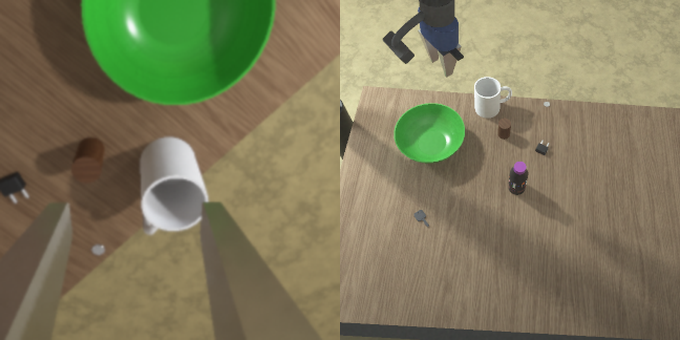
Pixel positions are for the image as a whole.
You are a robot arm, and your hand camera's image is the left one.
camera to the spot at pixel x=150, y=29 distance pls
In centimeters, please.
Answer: about 38.8 cm
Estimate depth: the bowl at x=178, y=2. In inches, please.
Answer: about 14.8 in
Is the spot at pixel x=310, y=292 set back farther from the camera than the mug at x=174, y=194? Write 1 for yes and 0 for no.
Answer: 1
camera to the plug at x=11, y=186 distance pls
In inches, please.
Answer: about 18.2 in
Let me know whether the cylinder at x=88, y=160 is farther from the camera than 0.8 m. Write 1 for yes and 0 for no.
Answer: 0
